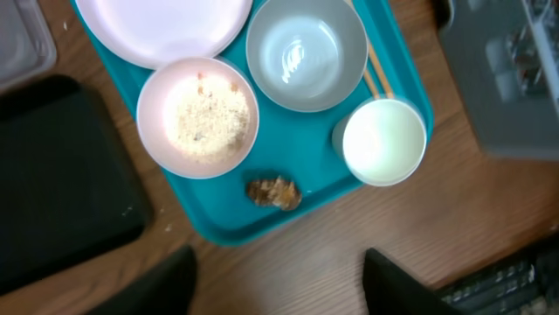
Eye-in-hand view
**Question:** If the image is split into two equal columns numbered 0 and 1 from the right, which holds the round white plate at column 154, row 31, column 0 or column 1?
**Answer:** column 1

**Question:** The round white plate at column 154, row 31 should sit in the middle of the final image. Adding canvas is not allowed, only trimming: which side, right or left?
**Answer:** right

